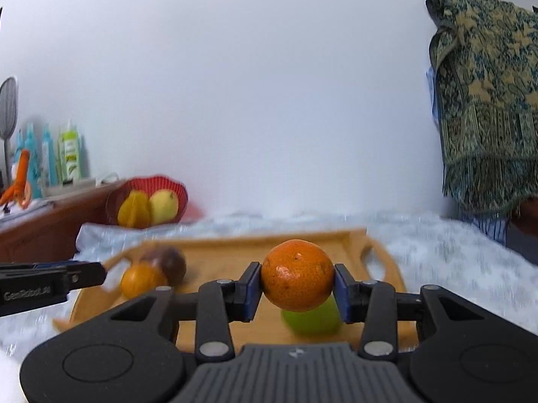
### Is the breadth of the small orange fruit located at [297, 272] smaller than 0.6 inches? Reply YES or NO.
NO

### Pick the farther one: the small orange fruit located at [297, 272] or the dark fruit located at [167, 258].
dark fruit

